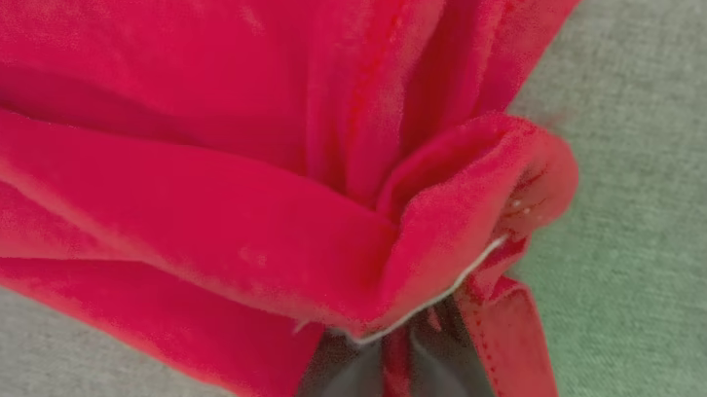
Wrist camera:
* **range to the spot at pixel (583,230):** 0.09 meters.
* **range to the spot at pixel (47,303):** 0.11 meters.
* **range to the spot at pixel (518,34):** 0.08 meters.
